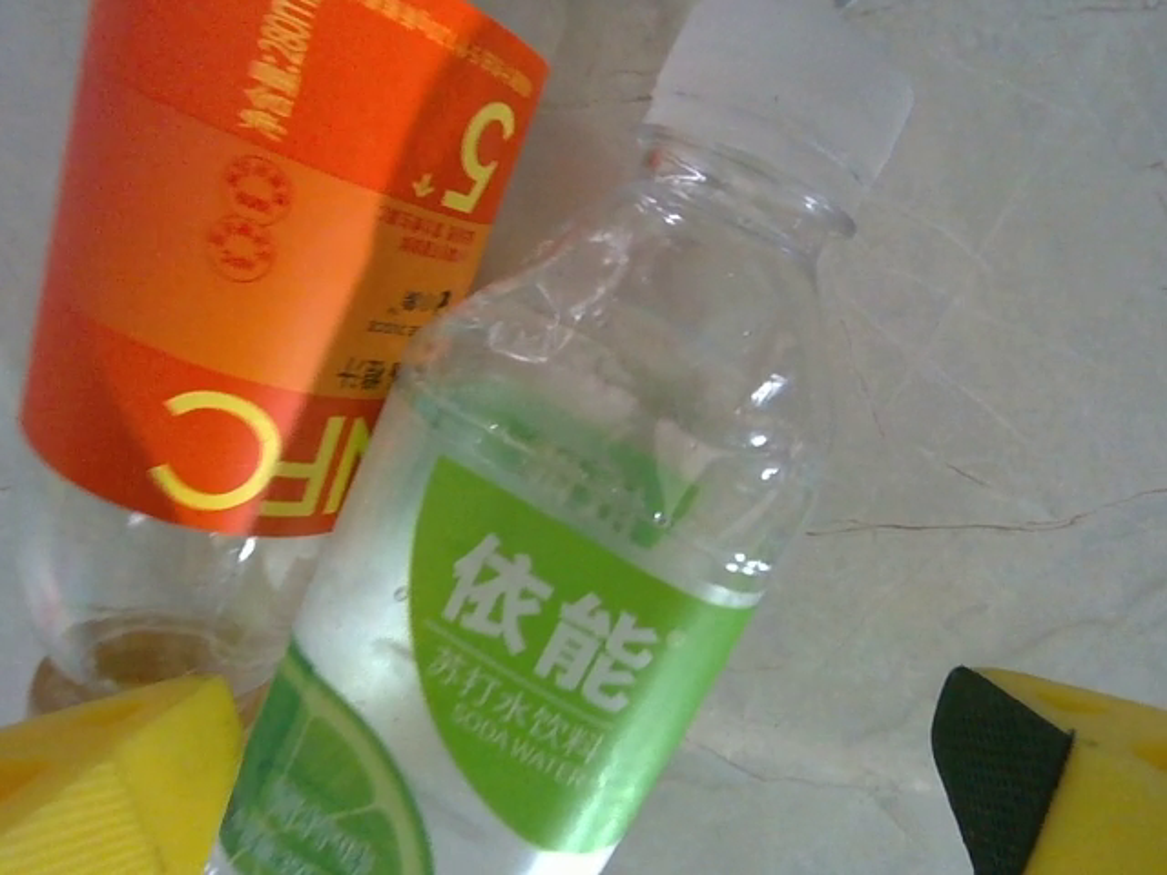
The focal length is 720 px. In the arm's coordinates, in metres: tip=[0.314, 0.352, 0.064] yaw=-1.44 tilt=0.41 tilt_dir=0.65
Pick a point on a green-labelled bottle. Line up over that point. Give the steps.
Green-labelled bottle: pixel (566, 638)
Going straight down, the gripper lands at: (586, 710)
Offset right in the picture ≈ -0.001 m
Offset up in the picture ≈ 0.012 m
Picture right, in the arm's axes = (cos(yaw), sin(yaw)) = (cos(-1.44), sin(-1.44)) = (0.130, -0.991)
Picture up, in the arm's axes = (-sin(yaw), cos(yaw)) = (0.991, 0.130)
Move = offset right × picture right + offset up × picture up = -0.001 × (0.130, -0.991) + 0.012 × (0.991, 0.130) = (0.012, 0.003) m
Target = tip + move = (0.314, 0.352) + (0.012, 0.003) = (0.326, 0.355) m
Distance to move = √(0.012² + 0.003²) = 0.012 m
Lined up already (within 0.02 m)? 0.012 < 0.02, so yes
